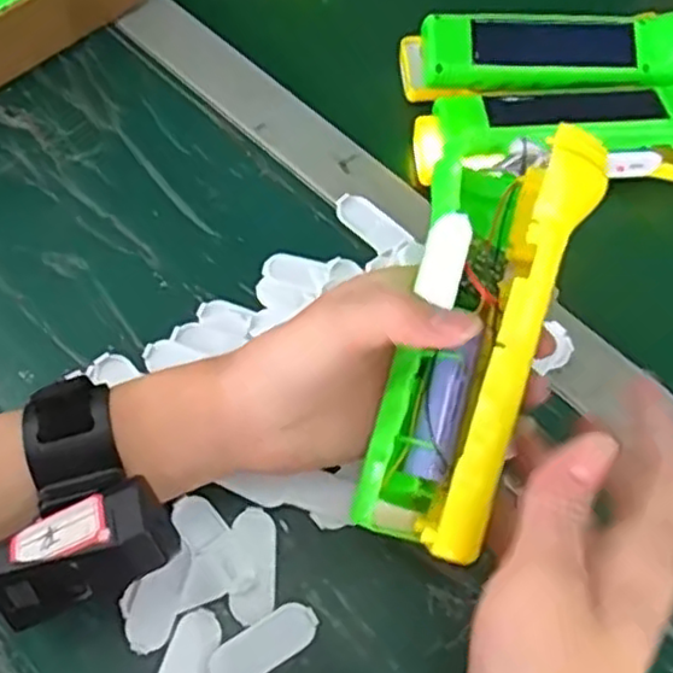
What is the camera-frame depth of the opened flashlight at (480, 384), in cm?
30.3
